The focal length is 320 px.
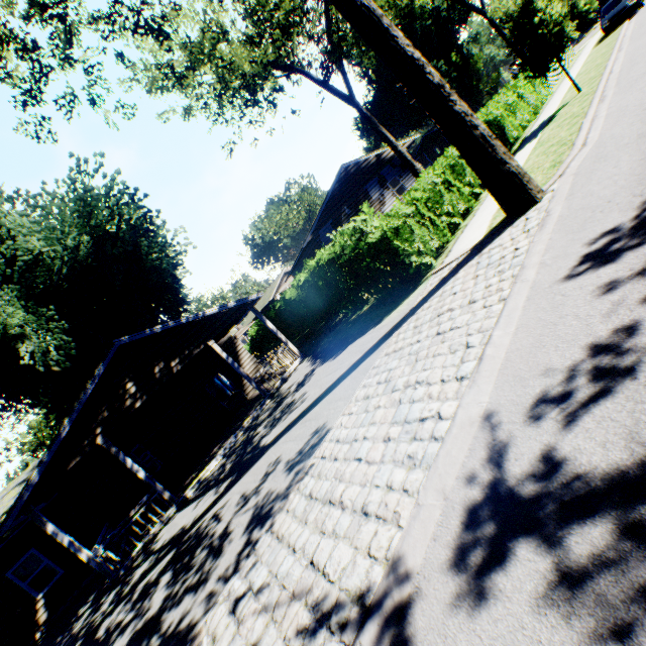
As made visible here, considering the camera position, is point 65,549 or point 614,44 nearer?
point 65,549

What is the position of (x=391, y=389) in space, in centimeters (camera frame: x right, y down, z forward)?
(126, 122, 596)

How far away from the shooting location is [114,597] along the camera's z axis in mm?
9281

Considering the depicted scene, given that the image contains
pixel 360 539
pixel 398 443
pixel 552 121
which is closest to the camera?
pixel 360 539

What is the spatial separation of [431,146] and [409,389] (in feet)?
255

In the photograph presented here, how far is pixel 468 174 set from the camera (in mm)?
12766

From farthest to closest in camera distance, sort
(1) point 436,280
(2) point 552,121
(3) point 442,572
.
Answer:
(2) point 552,121 > (1) point 436,280 > (3) point 442,572

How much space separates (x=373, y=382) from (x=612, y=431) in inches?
178

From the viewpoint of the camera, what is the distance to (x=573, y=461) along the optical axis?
8.57 ft

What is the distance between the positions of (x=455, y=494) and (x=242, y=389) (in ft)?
54.6

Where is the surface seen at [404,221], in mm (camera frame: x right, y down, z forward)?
(2612, -3261, 10383)

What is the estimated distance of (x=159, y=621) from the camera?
600cm

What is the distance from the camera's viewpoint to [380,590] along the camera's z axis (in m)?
3.03

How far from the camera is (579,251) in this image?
4.80 meters

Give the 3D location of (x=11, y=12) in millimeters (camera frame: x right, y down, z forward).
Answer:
(-13241, -13198, 13734)

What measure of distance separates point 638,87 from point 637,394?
11.0 m

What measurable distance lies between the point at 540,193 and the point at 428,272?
142 inches

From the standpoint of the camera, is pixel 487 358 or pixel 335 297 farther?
pixel 335 297

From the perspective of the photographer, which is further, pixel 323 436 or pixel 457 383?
pixel 323 436

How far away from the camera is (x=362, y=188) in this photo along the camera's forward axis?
80.4 ft

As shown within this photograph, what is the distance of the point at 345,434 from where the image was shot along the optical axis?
602 centimetres

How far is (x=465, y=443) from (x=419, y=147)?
74.6m

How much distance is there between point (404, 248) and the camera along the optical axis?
9.92m
